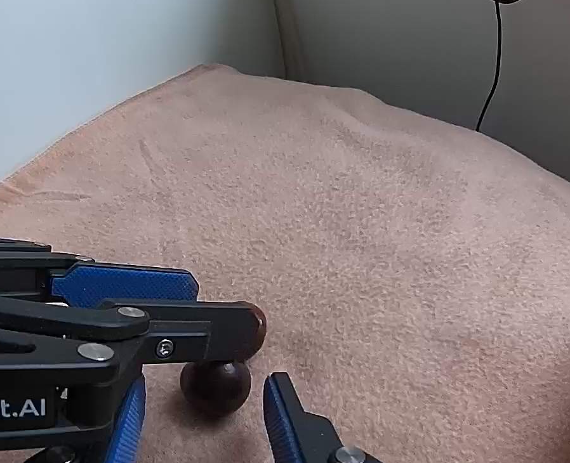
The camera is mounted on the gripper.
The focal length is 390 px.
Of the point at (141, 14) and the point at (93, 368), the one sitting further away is the point at (141, 14).
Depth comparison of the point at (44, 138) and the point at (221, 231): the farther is the point at (44, 138).
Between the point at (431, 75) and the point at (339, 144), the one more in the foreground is the point at (339, 144).
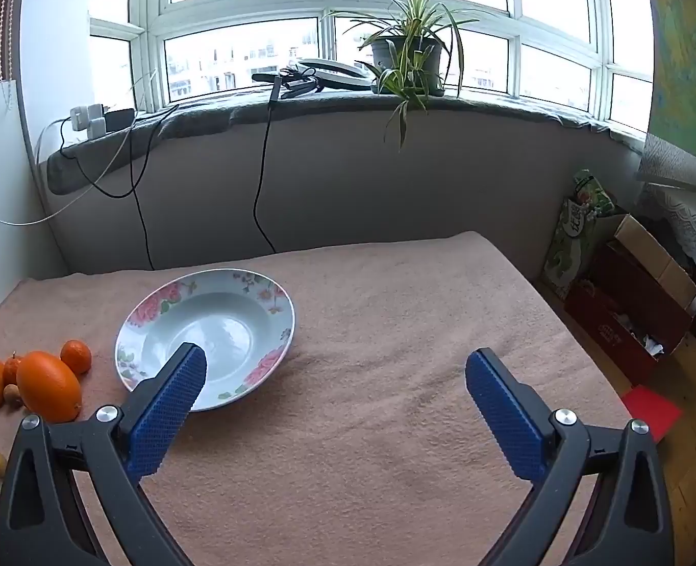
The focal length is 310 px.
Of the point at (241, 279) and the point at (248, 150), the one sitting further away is the point at (248, 150).
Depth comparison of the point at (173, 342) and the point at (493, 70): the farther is the point at (493, 70).
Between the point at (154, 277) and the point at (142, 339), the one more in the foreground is the point at (142, 339).
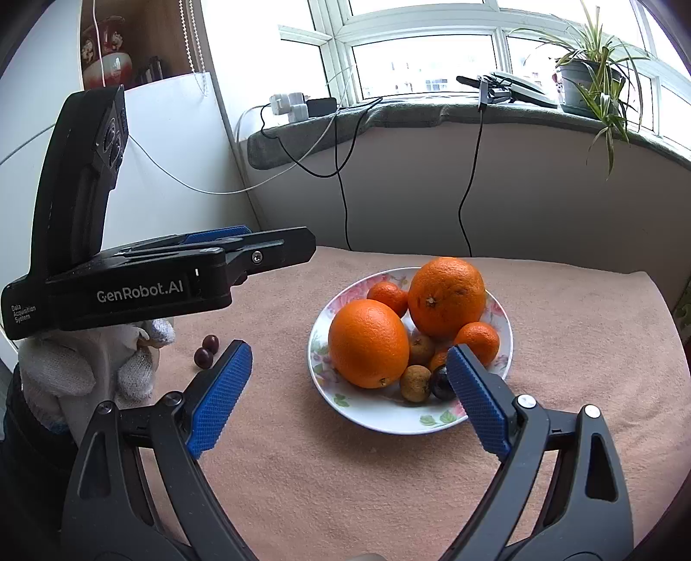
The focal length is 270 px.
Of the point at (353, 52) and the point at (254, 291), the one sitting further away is the point at (353, 52).
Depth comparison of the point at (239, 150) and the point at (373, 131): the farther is the point at (239, 150).
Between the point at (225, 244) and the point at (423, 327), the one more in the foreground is the point at (225, 244).
